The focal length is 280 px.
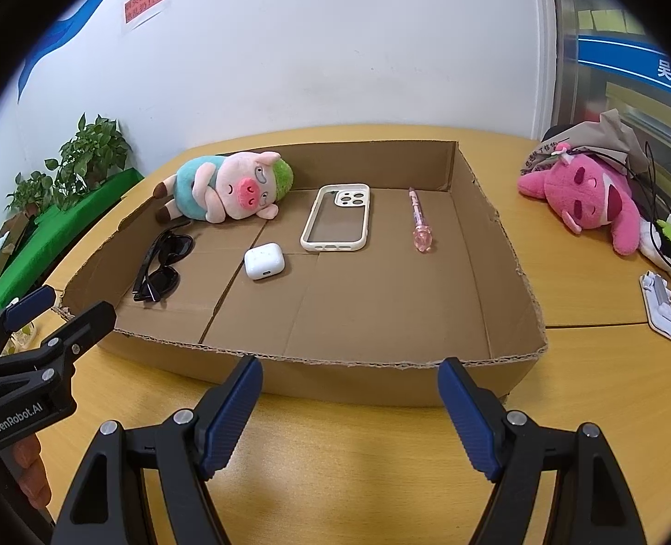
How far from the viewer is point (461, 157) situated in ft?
1.062

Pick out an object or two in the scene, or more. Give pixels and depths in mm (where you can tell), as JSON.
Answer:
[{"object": "pink plush", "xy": [587, 198]}, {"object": "cream phone case", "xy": [338, 224], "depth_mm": 355}, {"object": "white earbud case", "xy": [265, 261], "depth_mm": 291}, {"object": "shallow cardboard box", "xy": [375, 378], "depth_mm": 141}, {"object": "pink pen", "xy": [419, 219], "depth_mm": 327}, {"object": "pig plush", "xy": [223, 189], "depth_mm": 352}]

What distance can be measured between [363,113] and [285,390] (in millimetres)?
882

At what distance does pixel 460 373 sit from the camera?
0.090 m

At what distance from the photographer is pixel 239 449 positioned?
170 millimetres

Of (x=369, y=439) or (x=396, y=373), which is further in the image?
(x=369, y=439)

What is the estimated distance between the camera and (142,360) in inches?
8.14

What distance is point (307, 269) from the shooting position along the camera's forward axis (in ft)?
0.983

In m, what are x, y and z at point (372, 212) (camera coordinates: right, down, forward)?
(0.050, -0.082, 0.374)

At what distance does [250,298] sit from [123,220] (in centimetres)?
22.2

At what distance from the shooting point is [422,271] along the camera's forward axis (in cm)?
28.0

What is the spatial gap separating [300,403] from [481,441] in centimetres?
15.9

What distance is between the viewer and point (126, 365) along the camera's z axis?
23.0 cm

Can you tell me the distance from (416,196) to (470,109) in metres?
0.638

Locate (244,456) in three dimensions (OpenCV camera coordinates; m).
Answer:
(-0.068, 0.132, 0.166)

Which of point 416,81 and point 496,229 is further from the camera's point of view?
point 416,81

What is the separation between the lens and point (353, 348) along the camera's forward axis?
0.222 meters

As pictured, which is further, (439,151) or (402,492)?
(439,151)
